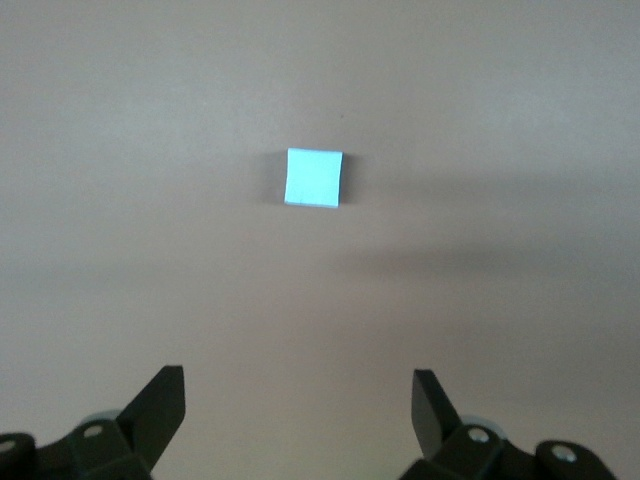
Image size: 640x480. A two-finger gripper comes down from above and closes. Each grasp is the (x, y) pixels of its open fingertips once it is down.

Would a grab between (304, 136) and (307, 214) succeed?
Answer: Yes

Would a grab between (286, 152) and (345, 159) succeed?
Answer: Yes

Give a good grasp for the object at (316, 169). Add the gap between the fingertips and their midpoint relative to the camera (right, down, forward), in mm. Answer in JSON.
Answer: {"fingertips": [[281, 174], [347, 179]], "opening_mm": 78, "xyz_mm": [-10, -79, 453]}

